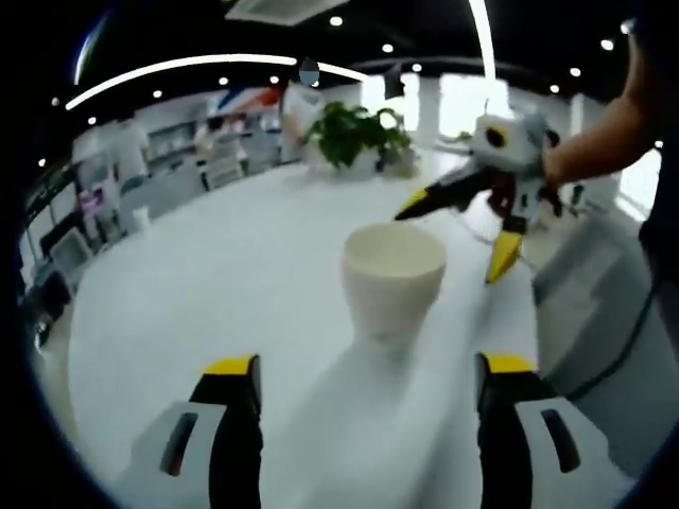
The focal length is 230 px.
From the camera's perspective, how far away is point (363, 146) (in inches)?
28.53

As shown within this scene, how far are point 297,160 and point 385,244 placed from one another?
150.7 centimetres

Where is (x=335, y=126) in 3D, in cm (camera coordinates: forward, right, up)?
(67.8, -9.0, 46.2)

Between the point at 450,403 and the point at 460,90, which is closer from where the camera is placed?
the point at 450,403

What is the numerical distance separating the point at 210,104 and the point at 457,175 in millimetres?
5617

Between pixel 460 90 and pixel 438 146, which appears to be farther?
pixel 460 90

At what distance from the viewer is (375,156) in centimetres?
79.2

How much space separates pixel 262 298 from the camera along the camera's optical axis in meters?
0.275

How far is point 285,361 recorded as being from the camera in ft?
0.649

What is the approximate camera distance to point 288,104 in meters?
1.204

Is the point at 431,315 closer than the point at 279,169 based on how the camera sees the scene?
Yes

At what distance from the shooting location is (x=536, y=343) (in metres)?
0.192

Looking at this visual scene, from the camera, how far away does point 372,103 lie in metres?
5.024

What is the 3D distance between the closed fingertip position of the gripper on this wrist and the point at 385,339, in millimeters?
58

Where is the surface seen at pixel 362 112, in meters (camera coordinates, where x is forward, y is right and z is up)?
(0.684, 0.002, 0.529)

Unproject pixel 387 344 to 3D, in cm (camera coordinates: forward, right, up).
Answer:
(18.2, 2.2, -7.1)

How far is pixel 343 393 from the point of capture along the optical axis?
0.560ft

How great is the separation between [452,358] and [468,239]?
272 mm

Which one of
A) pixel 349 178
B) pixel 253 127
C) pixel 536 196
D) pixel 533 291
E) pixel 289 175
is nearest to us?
pixel 536 196

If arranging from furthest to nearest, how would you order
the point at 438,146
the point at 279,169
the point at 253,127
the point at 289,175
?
the point at 253,127, the point at 438,146, the point at 279,169, the point at 289,175

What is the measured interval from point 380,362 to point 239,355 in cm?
14.7

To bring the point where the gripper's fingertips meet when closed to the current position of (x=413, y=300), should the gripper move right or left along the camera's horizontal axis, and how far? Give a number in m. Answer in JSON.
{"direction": "right", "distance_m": 0.036}

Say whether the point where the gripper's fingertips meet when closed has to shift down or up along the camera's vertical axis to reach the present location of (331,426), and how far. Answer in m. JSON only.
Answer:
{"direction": "down", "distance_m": 0.083}

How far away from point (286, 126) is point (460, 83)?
4.930m

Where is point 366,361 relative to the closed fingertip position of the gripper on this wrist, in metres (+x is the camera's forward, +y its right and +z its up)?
(0.076, 0.007, -0.045)

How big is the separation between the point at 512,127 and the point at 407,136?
2.271ft

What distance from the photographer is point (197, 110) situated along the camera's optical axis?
3015 millimetres
